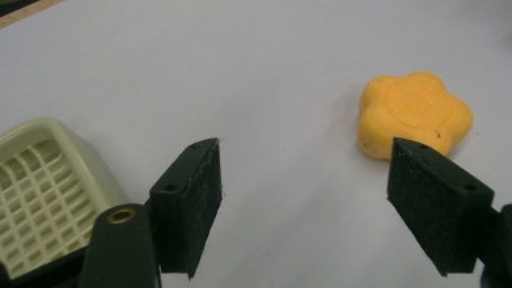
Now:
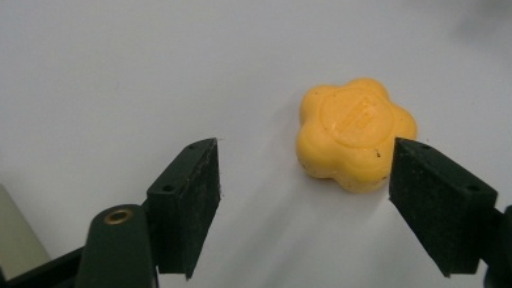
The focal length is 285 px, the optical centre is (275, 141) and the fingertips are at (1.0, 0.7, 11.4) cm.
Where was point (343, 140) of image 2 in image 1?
[405, 121]
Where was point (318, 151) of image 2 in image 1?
[382, 129]
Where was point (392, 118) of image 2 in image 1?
[450, 106]
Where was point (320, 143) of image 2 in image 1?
[384, 122]
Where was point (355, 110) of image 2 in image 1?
[416, 97]
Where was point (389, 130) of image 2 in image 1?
[448, 115]
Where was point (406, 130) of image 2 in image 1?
[463, 117]
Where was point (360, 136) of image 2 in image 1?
[421, 119]
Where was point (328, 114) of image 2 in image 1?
[391, 99]
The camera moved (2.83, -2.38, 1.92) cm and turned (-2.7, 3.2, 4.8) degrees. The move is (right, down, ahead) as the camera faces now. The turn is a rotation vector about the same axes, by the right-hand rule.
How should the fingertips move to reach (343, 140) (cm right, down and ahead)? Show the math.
Same point in image 1: (405, 121)
Lens distortion: small
With the camera's turn undone = (405, 121) rotated by (2.7, -3.2, -4.8) degrees = (384, 98)
Shift in y = 98 - 140 = -42 px
Pixels from centre = 98 - 141 = -43 px
Depth = (focal length · move down - pixels from centre · move ahead) / shift = (285 · (-2.38) - (-43) · 1.92) / (-42) = (-678.3 - (-82.56)) / (-42) = -595.74 / (-42) = 14.2 cm
Right of the camera = (x - centre x) · depth / focal length = (343 - 275) · 14.2 / 285 = 3.4 cm
Down from the camera = (y - centre y) · depth / focal length = (140 - 141) · 14.2 / 285 = 0.0 cm
Offset = (right, down, depth) - fingertips = (3.4, 0.0, 14.2) - (1.0, 0.7, 11.4) = (2.4, -0.7, 2.8) cm
Between the fingers? no
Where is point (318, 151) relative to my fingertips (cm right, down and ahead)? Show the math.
Same point in image 1: (382, 129)
Lens distortion: small
With the camera's turn undone = (382, 129) rotated by (2.7, -3.2, -4.8) degrees = (363, 108)
Shift in x = 363 - 318 = 45 px
Pixels from centre = 363 - 275 = 88 px
Depth = (focal length · move right - pixels from centre · move ahead) / shift = (285 · 2.83 - 88 · 1.92) / 45 = (806.55 - 168.96) / 45 = 637.59 / 45 = 14.2 cm
Right of the camera = (x - centre x) · depth / focal length = (318 - 275) · 14.2 / 285 = 2.1 cm
Down from the camera = (y - centre y) · depth / focal length = (151 - 141) · 14.2 / 285 = 0.5 cm
Offset = (right, down, depth) - fingertips = (2.1, 0.5, 14.2) - (1.0, 0.7, 11.4) = (1.1, -0.2, 2.8) cm
Between the fingers? no
